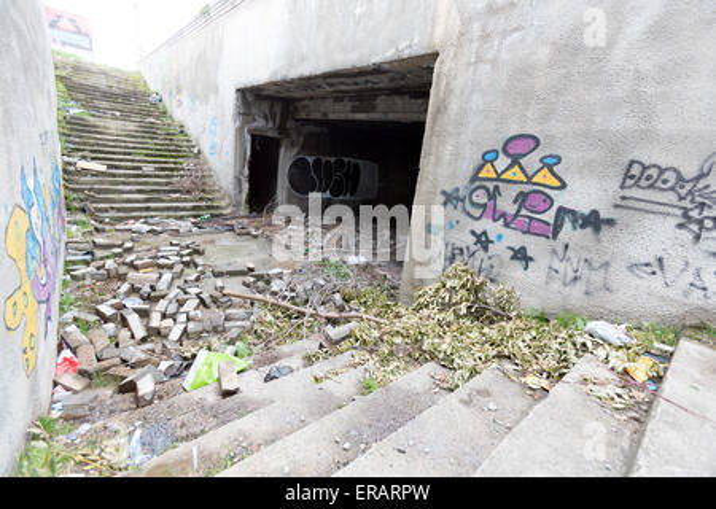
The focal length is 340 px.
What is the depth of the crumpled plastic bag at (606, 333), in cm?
261.5
